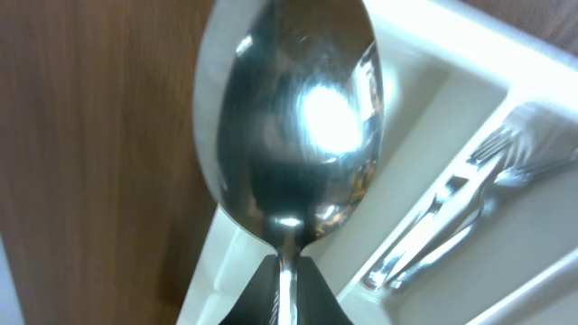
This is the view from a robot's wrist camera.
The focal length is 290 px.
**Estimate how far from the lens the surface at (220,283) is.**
~26.7 centimetres

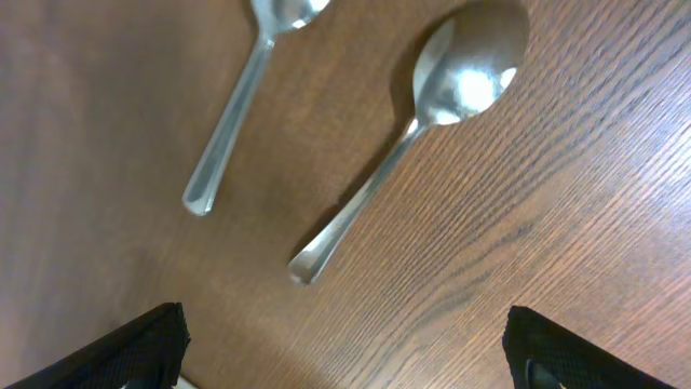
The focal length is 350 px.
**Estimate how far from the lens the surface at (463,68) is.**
~16.1 centimetres

